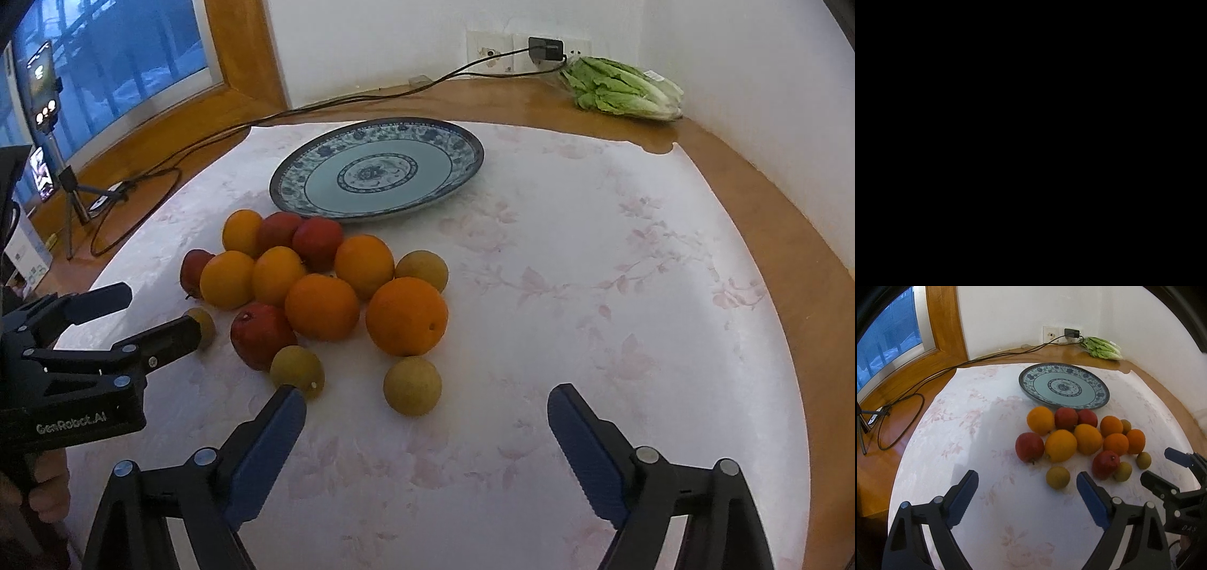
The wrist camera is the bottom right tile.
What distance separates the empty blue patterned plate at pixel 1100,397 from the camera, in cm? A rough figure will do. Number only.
21
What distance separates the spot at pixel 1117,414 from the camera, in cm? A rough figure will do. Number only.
20
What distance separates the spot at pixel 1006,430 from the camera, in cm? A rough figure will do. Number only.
18
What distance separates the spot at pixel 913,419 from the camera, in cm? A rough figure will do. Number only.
22
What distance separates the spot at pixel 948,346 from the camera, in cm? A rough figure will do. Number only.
32
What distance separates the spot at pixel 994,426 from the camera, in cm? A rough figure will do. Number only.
18
